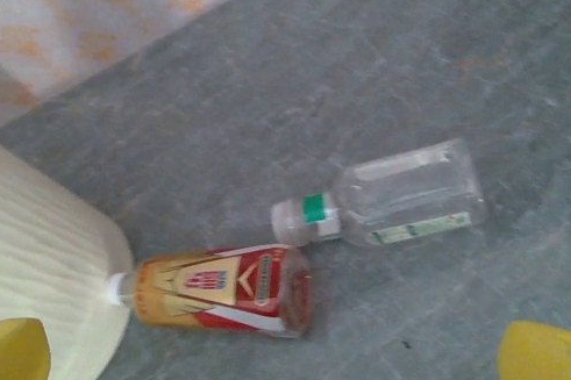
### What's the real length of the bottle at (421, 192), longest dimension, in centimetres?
15.9 centimetres

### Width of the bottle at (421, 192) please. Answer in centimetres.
6.4 centimetres

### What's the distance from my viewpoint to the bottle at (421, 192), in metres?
0.332 metres

